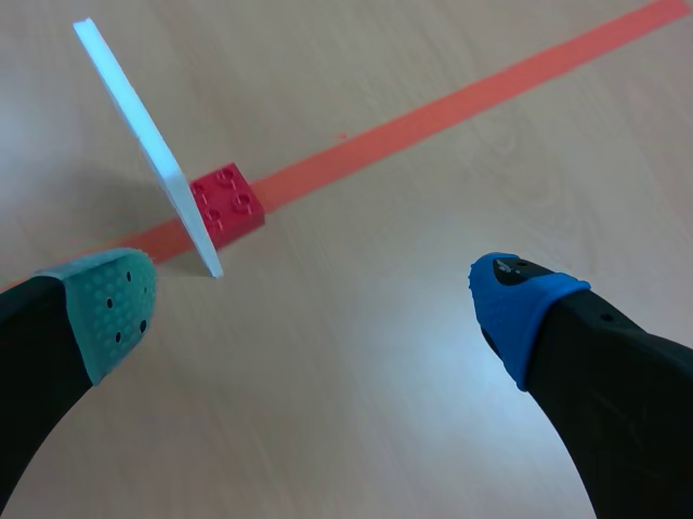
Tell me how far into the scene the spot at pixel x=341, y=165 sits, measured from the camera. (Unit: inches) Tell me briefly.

Approximately 9.8 inches.

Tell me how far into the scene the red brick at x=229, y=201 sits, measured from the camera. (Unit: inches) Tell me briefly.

Approximately 8.5 inches.

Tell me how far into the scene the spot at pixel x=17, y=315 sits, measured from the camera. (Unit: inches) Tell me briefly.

Approximately 3.1 inches.

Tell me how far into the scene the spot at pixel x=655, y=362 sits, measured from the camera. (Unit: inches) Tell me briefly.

Approximately 2.4 inches.

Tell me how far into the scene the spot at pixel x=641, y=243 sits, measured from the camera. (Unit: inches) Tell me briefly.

Approximately 10.0 inches.

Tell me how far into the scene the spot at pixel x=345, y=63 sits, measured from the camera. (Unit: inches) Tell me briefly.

Approximately 10.5 inches.

